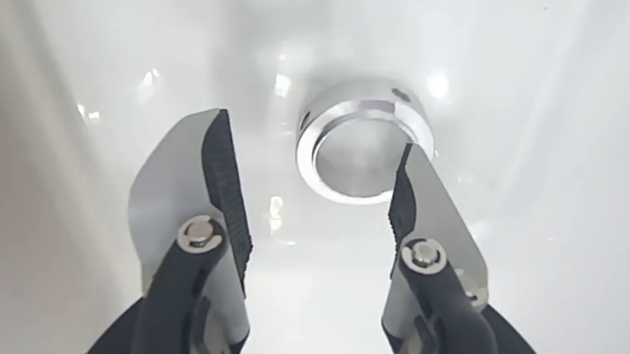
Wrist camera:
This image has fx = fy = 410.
- the flange_width: 4.8 cm
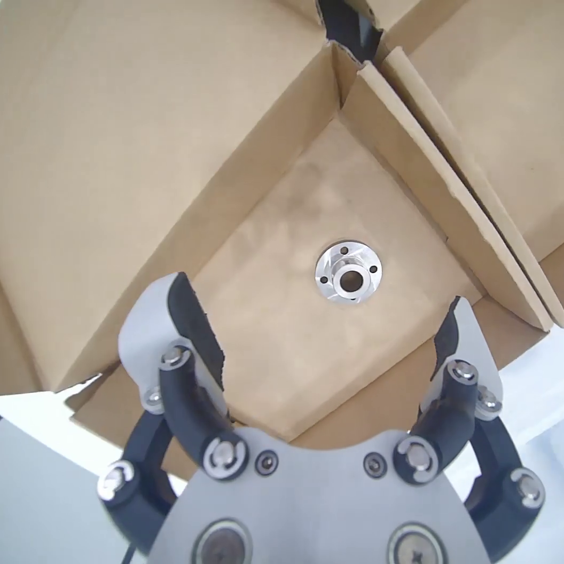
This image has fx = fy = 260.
- the silver metal flange located at [349, 269]_width: 5.6 cm
